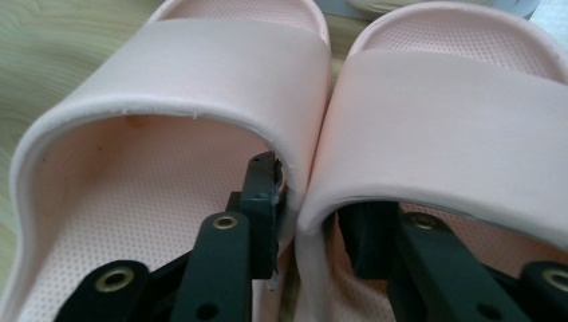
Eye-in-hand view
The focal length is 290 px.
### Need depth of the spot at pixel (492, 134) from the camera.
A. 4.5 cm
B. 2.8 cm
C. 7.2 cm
C.

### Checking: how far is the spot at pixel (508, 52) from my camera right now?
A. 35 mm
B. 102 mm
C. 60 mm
B.

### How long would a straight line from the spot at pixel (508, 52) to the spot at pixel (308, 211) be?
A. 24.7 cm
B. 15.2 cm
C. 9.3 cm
C.

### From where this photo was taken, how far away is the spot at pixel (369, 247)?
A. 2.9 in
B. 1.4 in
A.

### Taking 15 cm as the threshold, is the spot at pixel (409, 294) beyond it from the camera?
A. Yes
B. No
B.

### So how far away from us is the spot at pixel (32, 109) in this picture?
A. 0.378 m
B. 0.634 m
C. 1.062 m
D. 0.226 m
D.

